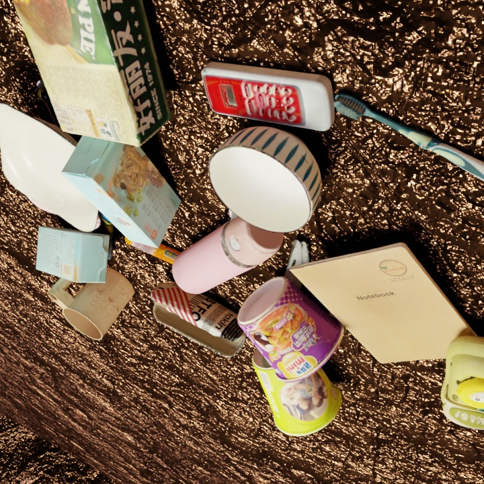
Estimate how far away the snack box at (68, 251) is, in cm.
98.5
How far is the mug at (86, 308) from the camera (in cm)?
108.0
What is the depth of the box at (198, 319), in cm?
97.7
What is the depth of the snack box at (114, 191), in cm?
74.8
